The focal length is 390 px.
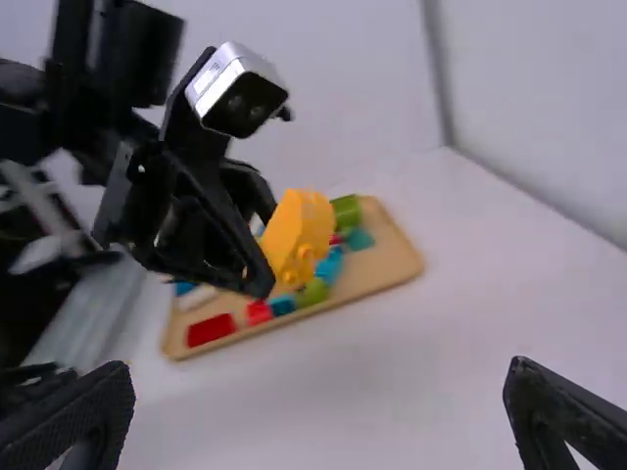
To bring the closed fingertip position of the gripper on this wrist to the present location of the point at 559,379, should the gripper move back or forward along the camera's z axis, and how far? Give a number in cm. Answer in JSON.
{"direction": "back", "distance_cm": 1.7}

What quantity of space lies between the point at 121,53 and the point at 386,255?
417mm

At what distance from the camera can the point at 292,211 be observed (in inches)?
7.66

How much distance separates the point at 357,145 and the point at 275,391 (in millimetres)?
550

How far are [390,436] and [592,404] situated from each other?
0.308m

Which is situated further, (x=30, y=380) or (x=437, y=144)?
(x=437, y=144)

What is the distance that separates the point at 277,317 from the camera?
506 mm

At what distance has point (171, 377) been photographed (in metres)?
0.488

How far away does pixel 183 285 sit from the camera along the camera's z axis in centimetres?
63.6

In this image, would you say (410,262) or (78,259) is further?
(78,259)

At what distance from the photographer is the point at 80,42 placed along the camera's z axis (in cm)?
22.7

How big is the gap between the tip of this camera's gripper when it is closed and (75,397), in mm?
52

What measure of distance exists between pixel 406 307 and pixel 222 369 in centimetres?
23.6

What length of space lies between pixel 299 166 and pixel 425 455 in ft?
2.000

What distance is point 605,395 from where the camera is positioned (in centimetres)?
31.1

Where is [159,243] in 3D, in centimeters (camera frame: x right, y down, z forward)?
(-8.6, 0.2, 21.3)

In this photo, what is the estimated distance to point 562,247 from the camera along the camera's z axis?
1.534 feet

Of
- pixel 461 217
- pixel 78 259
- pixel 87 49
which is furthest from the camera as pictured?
pixel 78 259

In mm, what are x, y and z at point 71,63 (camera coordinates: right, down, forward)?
(-148, -107, 231)

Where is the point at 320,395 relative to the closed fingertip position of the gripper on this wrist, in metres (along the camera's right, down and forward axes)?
(0.006, 0.127, 0.303)

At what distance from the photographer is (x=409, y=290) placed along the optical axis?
1.601 ft

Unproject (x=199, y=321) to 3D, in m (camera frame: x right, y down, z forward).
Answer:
(-0.172, 0.122, 0.571)

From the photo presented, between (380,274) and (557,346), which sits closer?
(557,346)

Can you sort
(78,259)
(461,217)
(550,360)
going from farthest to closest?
(78,259) → (461,217) → (550,360)

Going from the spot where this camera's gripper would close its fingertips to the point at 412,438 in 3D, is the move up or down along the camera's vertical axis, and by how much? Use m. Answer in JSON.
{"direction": "down", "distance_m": 0.137}

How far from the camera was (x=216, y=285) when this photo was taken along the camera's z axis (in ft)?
0.696

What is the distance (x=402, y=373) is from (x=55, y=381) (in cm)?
40.6
